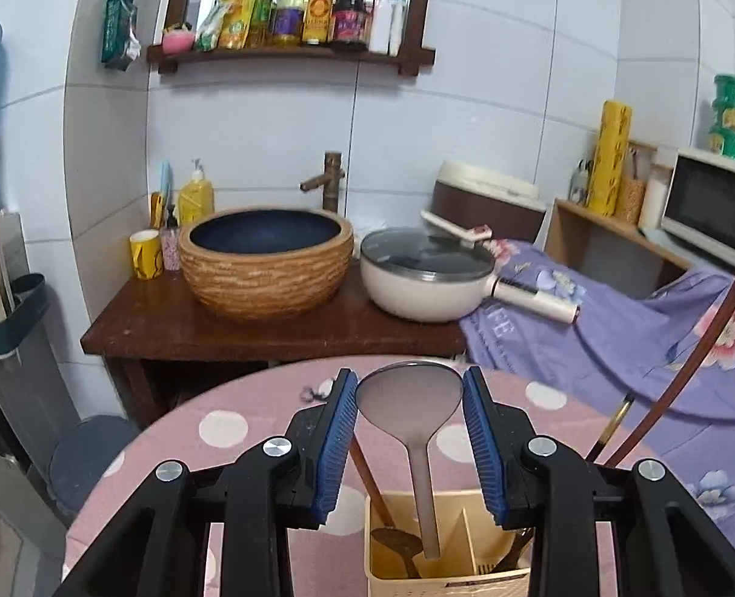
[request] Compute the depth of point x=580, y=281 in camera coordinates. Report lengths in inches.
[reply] 29.0 inches.
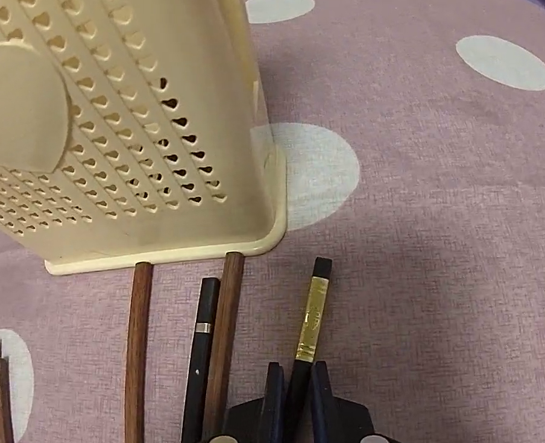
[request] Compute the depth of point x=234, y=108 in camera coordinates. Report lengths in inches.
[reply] 3.9 inches.
